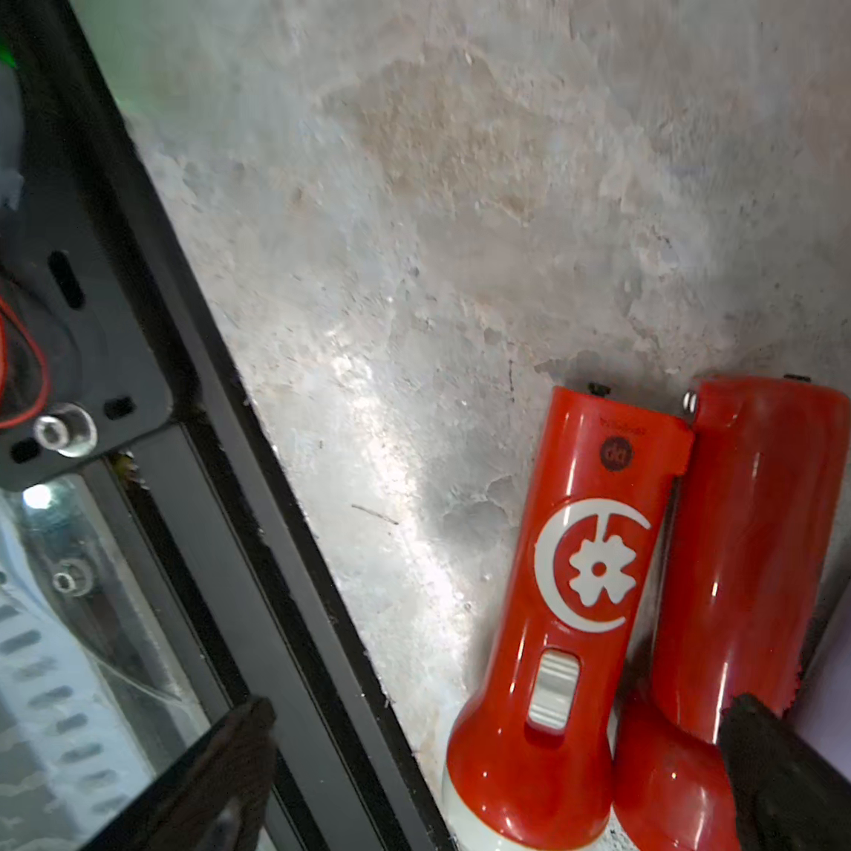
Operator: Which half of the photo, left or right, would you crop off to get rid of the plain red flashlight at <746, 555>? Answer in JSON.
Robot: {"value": "right"}
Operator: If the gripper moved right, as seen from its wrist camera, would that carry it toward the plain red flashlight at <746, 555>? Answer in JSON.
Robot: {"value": "yes"}
